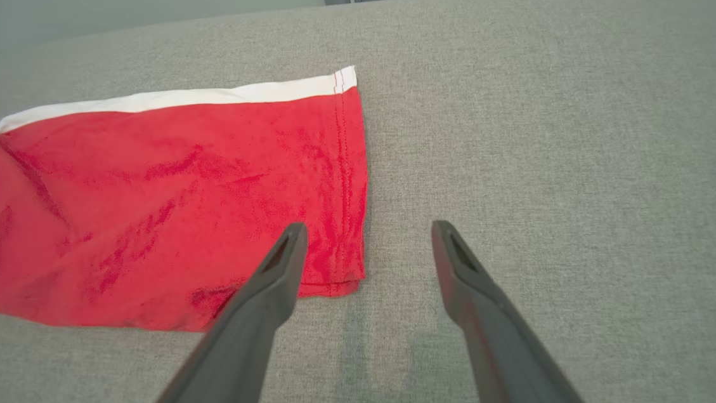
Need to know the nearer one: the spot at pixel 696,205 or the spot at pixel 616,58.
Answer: The spot at pixel 696,205.
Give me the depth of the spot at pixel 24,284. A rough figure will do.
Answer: 18 centimeters.
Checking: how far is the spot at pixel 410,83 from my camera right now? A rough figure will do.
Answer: 24 centimeters.
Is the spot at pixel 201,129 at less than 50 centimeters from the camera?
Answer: Yes.
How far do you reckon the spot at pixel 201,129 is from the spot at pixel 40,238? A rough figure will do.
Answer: 12 centimeters.
